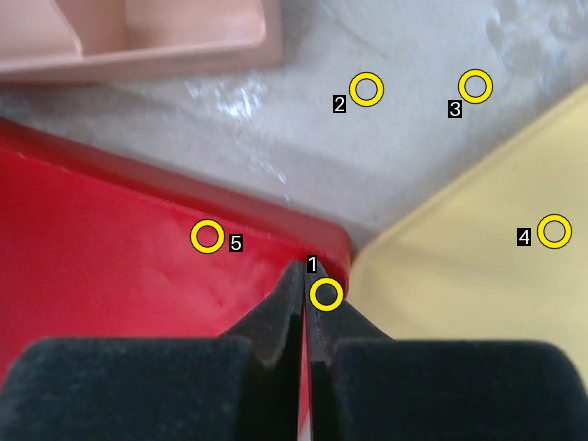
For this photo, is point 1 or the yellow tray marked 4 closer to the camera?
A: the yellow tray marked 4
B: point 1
B
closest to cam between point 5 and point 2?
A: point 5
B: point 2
A
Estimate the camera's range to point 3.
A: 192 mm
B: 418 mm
A
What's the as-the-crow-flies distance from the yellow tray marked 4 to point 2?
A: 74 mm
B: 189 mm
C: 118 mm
C
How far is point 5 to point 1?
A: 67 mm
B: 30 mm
A
